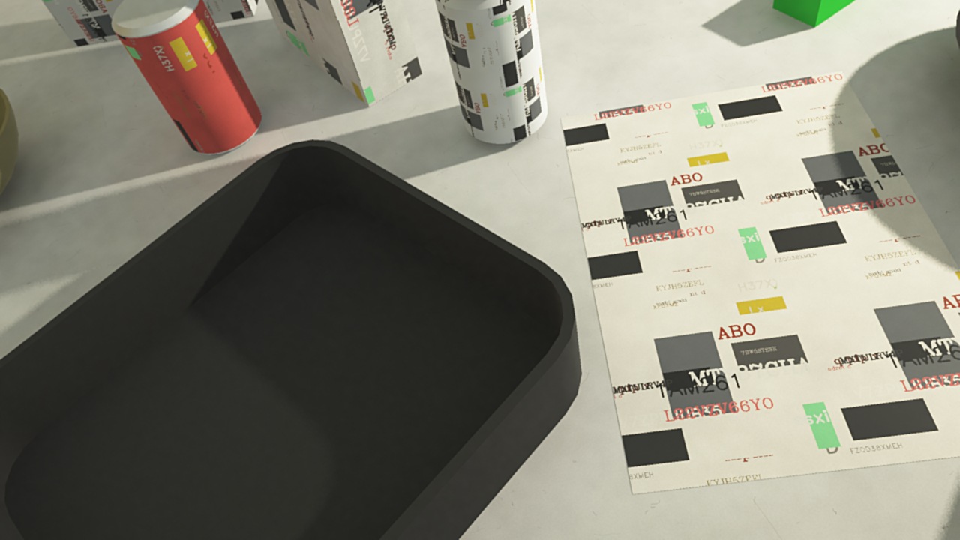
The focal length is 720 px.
From where this photo was taken, how far away is the surface at [933, 454] in cm? -> 35.9 cm.
Which of the surface at [535, 404] and the can at [190, 71] is at the greater distance from the camera? -> The can at [190, 71].
between the surface at [236, 358] and the surface at [392, 162] which is further from camera -> The surface at [392, 162].
For this image, determine the depth of the surface at [127, 40]. Give it in cm. -> 51.1 cm.
The surface at [942, 379] nearer to the lens than the surface at [781, 39]? -> Yes.
